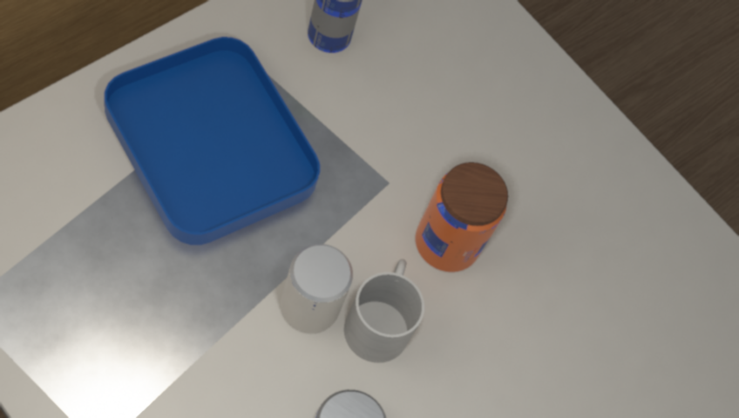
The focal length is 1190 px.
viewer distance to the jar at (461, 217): 4.6 feet
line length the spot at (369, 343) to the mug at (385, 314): 0.3 feet
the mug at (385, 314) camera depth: 4.9 feet
